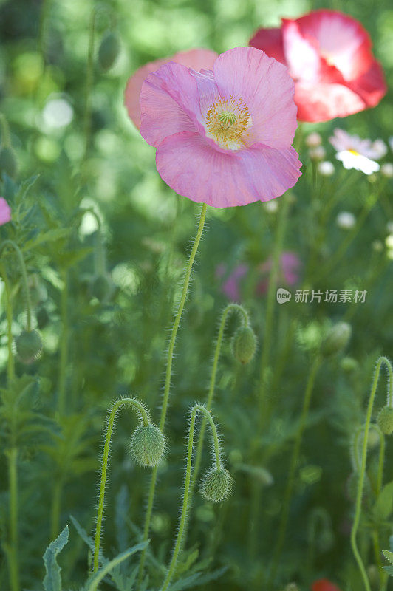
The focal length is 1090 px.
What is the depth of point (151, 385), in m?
0.634
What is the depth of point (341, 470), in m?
0.662
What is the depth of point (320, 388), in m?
0.711
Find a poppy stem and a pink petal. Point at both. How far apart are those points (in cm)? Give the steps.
Poppy stem: pixel (167, 380), depth ≈ 45.9 cm
Pink petal: pixel (225, 171), depth ≈ 43.1 cm
Offset in the image plane ≈ 8.8 cm
Depth offset = 45.9 - 43.1 = 2.8 cm
Total distance = √(offset in the image plane² + depth offset²) = √(8.8² + 2.8²) = 9.2 cm
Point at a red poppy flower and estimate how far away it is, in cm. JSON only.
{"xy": [326, 63], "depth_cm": 54.8}
